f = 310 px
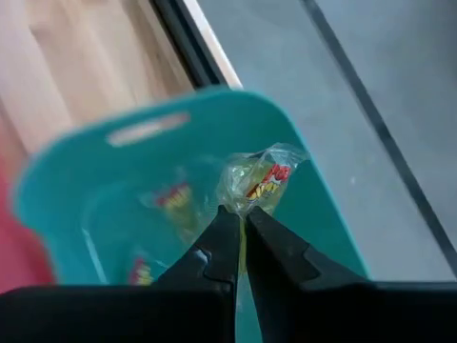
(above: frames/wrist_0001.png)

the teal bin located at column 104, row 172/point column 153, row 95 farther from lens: Point column 153, row 95
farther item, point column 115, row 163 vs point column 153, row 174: Point column 153, row 174
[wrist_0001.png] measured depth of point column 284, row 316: 7 cm
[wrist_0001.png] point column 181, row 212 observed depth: 21 cm
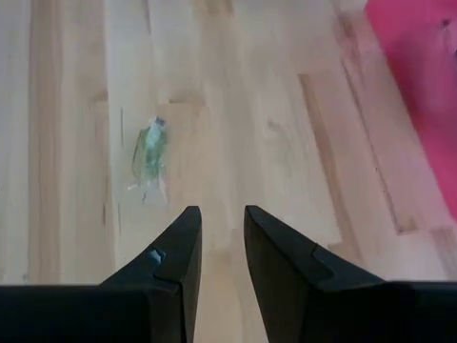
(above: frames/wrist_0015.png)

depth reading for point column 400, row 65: 29 cm
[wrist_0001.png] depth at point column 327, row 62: 150 cm
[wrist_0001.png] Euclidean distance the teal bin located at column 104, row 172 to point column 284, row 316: 15 cm
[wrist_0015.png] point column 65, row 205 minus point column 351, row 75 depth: -5 cm
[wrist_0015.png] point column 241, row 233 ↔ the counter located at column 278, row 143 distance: 8 cm
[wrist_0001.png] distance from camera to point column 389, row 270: 131 cm
